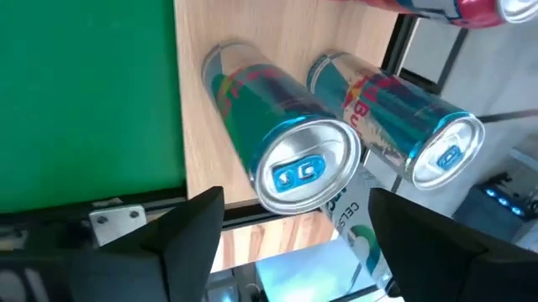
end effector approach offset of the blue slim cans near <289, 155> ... 10 mm.
